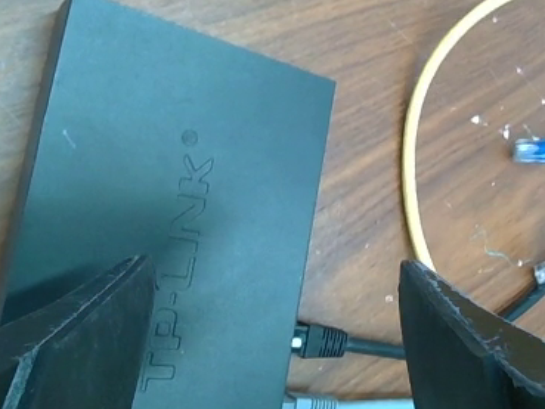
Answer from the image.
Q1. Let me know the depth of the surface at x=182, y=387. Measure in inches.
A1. 7.6

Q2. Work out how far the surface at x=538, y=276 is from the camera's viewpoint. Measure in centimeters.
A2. 32.2

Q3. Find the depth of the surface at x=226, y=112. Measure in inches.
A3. 7.8

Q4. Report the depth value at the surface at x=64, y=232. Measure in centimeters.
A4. 17.4

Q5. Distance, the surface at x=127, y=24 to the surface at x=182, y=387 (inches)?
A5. 4.7

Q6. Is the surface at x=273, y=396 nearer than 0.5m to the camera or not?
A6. Yes.

